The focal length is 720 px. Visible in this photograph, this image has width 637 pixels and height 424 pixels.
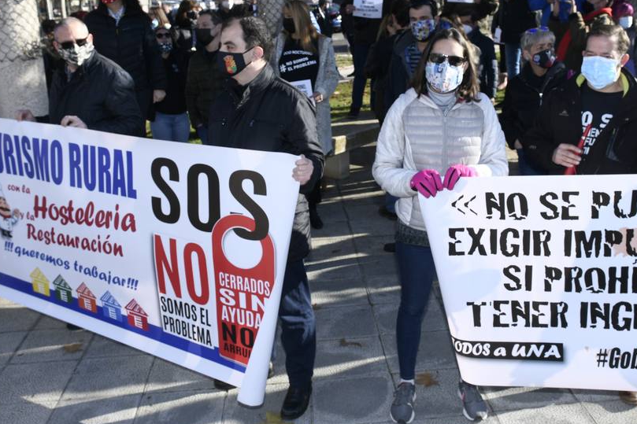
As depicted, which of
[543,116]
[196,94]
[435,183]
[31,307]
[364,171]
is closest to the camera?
[435,183]

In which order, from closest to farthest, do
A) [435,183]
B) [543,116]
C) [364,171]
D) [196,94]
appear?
1. [435,183]
2. [543,116]
3. [196,94]
4. [364,171]

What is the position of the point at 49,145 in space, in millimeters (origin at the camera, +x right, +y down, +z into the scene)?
(-1623, -407, 4392)

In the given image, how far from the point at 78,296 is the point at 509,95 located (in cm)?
343

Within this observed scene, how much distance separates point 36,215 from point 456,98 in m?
2.74

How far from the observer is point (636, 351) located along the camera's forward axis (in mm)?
3458

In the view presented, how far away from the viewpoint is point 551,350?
11.5ft

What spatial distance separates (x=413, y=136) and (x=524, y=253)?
0.77 meters

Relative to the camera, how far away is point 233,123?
371 centimetres

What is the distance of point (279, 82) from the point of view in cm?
369

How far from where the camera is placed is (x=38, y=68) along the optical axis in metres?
5.63

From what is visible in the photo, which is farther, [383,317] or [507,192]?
[383,317]

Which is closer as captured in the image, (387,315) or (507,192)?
(507,192)

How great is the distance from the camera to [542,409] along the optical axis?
3.82 metres

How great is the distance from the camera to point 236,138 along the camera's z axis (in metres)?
3.69

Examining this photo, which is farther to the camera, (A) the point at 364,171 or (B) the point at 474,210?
(A) the point at 364,171

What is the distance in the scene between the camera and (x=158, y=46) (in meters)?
6.50

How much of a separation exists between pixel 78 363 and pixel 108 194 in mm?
1181

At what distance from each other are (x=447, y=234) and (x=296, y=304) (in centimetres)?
90

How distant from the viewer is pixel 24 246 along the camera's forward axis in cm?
473

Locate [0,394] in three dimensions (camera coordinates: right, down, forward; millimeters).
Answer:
(-1831, 1048, 4295)

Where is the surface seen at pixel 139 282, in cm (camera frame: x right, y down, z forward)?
(-100, 39, 411)

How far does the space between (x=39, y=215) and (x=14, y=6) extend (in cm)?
184
